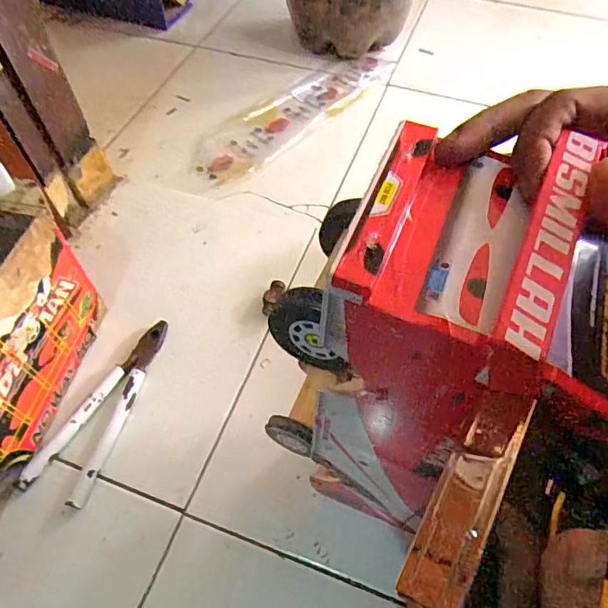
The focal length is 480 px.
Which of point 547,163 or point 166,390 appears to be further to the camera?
point 166,390

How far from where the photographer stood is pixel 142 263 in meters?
0.64

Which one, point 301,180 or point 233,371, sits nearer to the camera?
point 233,371

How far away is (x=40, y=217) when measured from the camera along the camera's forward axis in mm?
459

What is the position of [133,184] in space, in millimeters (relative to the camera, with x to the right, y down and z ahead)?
(-256, -180, 724)

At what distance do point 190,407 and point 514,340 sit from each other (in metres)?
0.44

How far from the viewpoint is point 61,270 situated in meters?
0.50

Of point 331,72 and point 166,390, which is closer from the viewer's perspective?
point 166,390

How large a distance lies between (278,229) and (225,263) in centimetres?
9.2

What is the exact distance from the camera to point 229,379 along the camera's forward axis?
21.98 inches

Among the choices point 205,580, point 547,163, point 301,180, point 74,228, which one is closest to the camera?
point 547,163

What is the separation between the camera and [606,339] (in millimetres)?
190

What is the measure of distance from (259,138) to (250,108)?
7.2 centimetres

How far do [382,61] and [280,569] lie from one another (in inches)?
33.68

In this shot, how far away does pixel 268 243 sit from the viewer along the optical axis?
26.14 inches

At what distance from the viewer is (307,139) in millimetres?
802

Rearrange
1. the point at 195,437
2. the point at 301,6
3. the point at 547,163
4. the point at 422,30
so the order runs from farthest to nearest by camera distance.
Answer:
1. the point at 422,30
2. the point at 301,6
3. the point at 195,437
4. the point at 547,163

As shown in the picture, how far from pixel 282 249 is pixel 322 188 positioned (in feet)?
0.47

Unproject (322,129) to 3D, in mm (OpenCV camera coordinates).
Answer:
(31, -294, 815)

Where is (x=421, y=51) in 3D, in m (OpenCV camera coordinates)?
(0.229, -0.492, 0.941)

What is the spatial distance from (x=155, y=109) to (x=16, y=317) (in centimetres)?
52.3

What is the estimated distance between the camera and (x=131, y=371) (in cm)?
54.3

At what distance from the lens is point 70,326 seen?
53.1cm
